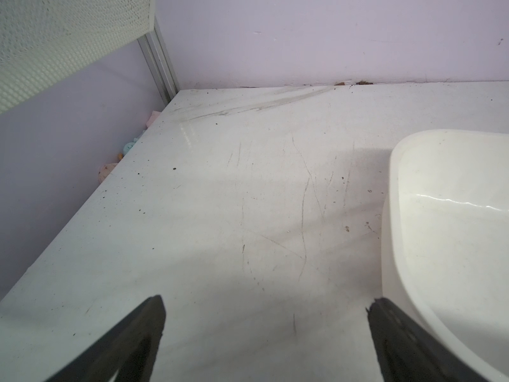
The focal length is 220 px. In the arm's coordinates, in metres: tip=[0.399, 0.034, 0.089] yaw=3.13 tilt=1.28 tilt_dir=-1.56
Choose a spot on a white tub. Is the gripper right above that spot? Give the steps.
White tub: pixel (481, 248)
Where the gripper would land: (280, 350)
Offset right in the image ≈ 0.168 m
Offset up in the image ≈ 0.060 m
Image right, in the arm's axes = (cos(yaw), sin(yaw)) = (cos(3.13), sin(3.13)) = (-1.000, 0.012)
Image up, in the arm's axes = (-sin(yaw), cos(yaw)) = (-0.012, -1.000)
Move = offset right × image right + offset up × image up = 0.168 × (-1.000, 0.012) + 0.060 × (-0.012, -1.000) = (-0.169, -0.058) m
New position = tip + move = (0.399, 0.034) + (-0.169, -0.058) = (0.230, -0.024) m
Length of the move = √((-0.169)² + (-0.058)²) = 0.179 m
Lined up (within 0.02 m)? 0.179 ≥ 0.02, so no
